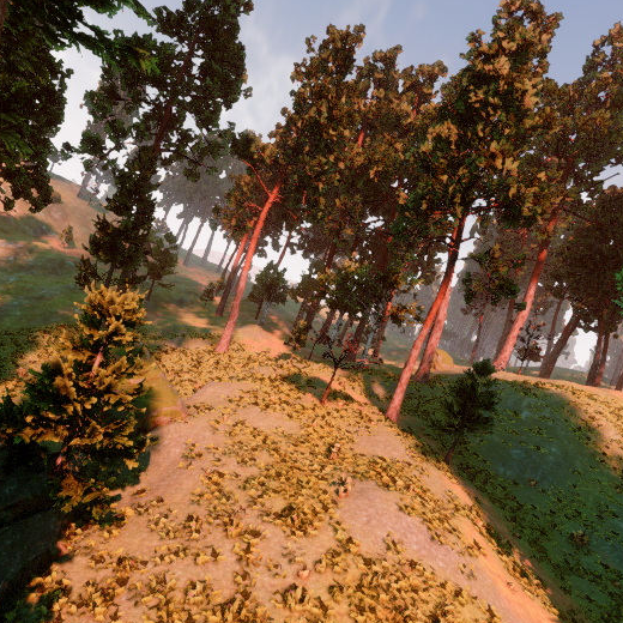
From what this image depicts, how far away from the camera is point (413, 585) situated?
11.6m

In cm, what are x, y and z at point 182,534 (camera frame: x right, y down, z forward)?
(-425, 734, 1216)

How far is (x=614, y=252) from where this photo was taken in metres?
42.3

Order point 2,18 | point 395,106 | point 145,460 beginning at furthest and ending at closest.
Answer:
point 395,106, point 145,460, point 2,18

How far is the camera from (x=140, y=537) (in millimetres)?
12029

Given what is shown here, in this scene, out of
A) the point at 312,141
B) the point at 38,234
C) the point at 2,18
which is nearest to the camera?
the point at 2,18

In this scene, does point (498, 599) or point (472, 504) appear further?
point (472, 504)

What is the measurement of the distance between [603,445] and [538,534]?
10612 mm

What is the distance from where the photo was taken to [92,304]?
11.7 m

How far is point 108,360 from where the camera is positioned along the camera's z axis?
13673 millimetres

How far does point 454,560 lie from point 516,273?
6341cm

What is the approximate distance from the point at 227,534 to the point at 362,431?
957cm

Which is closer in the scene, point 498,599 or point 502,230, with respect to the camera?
point 498,599

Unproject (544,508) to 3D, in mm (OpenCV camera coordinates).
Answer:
(12872, 10993, 21789)

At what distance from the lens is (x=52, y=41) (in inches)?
832

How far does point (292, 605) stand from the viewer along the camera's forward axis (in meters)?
10.1

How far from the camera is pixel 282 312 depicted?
72745mm

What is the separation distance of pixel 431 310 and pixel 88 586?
2099 cm

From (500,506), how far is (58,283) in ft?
151

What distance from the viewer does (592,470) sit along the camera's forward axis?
24559 mm

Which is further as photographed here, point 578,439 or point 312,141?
point 312,141

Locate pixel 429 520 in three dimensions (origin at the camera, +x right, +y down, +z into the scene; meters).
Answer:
(4.23, 7.60, 13.95)

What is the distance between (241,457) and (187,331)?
23661 mm
